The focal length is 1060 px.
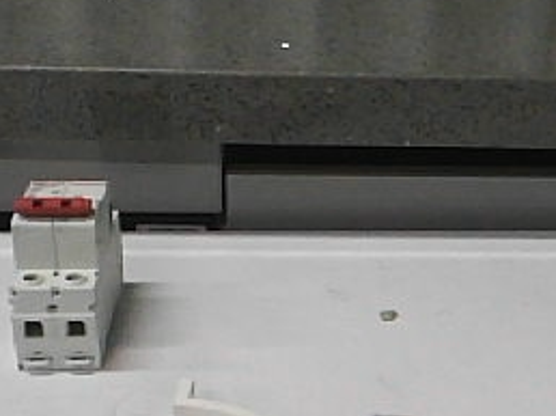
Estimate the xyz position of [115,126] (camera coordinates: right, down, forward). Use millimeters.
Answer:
(-84, -42, 555)

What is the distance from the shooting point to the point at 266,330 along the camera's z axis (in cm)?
50.0

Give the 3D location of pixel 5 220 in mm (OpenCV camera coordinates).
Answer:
(-150, 7, 600)

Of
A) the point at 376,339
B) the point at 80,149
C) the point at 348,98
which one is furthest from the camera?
the point at 80,149

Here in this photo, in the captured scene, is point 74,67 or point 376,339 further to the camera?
point 74,67

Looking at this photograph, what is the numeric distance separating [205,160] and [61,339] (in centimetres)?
15.1

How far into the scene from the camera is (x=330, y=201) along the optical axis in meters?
0.591

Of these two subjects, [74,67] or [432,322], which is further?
[74,67]

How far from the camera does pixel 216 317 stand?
0.510m

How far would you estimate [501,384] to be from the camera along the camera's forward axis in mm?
458

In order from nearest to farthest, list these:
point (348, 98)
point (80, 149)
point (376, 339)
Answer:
1. point (376, 339)
2. point (348, 98)
3. point (80, 149)

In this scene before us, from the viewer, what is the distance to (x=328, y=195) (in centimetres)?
58.9

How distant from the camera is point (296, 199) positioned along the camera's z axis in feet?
1.937

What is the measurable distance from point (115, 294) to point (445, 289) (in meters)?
0.164

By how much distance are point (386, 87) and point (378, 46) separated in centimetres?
5.7

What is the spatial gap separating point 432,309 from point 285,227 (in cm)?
11.5

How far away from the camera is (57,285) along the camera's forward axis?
1.489 ft

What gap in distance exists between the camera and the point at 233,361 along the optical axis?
478 millimetres

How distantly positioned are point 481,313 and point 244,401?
13.3 cm

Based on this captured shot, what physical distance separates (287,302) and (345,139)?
0.093 meters

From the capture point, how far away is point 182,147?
0.575m

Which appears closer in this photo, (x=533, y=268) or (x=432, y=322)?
(x=432, y=322)

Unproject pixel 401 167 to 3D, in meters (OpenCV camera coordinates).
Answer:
(0.069, -0.023, 0.587)
